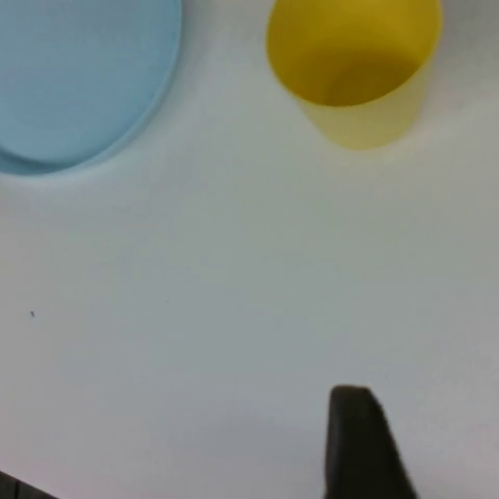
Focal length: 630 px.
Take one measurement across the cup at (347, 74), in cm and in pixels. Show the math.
Real size ~ 7.2 cm
Edges: (276, 74), (429, 74)
Apparent size = 429 - 276 = 153 px
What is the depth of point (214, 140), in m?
0.397
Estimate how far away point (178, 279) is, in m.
0.391
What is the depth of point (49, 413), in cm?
40.8
